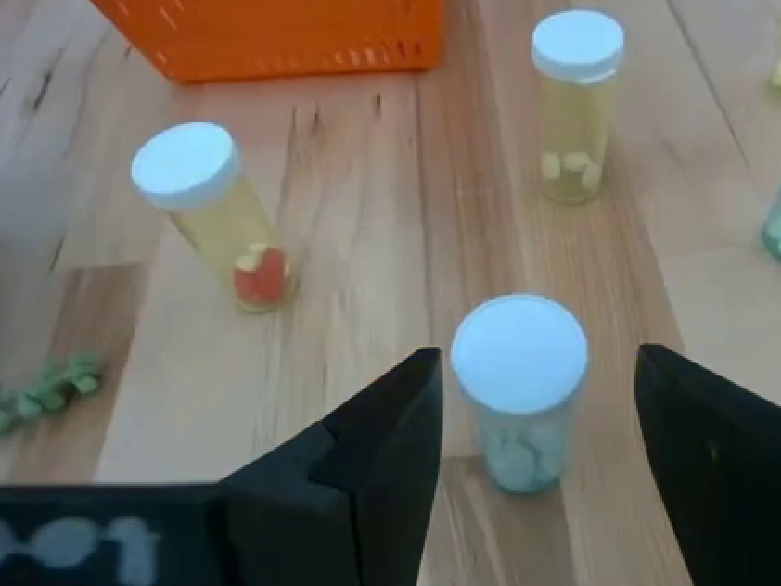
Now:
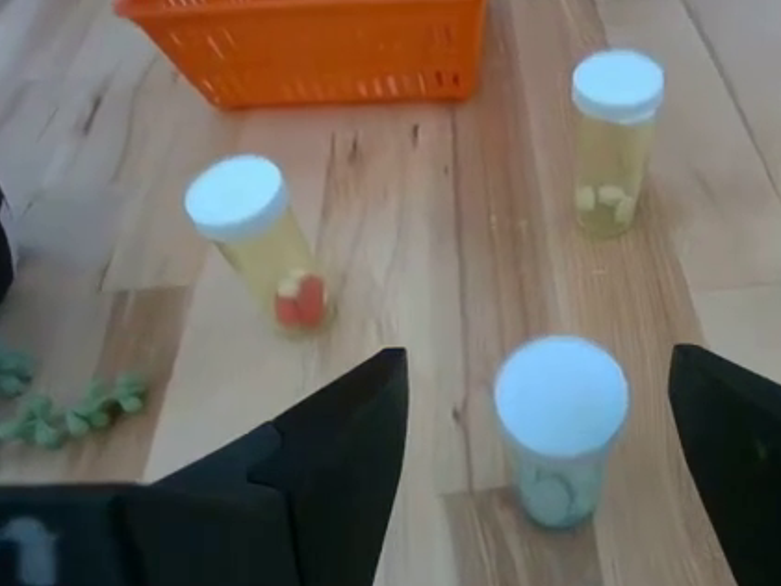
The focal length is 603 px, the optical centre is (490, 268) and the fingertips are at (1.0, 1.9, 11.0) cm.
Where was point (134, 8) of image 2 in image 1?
out of view
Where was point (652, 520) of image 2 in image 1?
[619, 484]
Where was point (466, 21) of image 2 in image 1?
out of view
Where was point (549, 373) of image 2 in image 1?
[509, 331]
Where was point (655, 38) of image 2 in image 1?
[621, 4]
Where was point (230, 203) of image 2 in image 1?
[179, 170]
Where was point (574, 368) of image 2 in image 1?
[533, 325]
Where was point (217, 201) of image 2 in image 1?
[166, 168]
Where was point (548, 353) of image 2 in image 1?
[507, 310]
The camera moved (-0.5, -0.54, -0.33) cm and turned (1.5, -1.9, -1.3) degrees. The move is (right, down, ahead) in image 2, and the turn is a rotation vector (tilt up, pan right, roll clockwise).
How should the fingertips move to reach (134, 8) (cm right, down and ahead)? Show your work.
Match in image 1: out of view, so can't triangulate
Estimated depth ≈ 24.3 cm
Right of the camera ≈ -14.5 cm
Down from the camera ≈ -10.6 cm
Offset = (right, down, depth) - fingertips = (-14.5, -10.6, 24.3) - (1.0, 1.9, 11.0) = (-15.5, -12.5, 13.3) cm
Between the fingers? no
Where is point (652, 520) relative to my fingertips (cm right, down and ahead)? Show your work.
Match in image 1: (619, 484)
Lens distortion: small
Corrected for the turn = (619, 484) rotated by (-1.5, 1.9, 1.3) degrees = (636, 507)
Shift in x = 636 - 652 = -16 px
Pixels from centre = 636 - 490 = 146 px
Depth = (focal length × move right - pixels from centre × move ahead) / shift = (603 × (-0.5) - 146 × (-0.33)) / (-16) = (-301.5 - (-48.18)) / (-16) = -253.32 / (-16) = 15.8 cm
Right of the camera = (x - centre x) × depth / focal length = (652 - 490) × 15.8 / 603 = 4.2 cm
Down from the camera = (y - centre y) × depth / focal length = (520 - 268) × 15.8 / 603 = 6.6 cm
Offset = (right, down, depth) - fingertips = (4.2, 6.6, 15.8) - (1.0, 1.9, 11.0) = (3.2, 4.7, 4.8) cm
Between the fingers? no
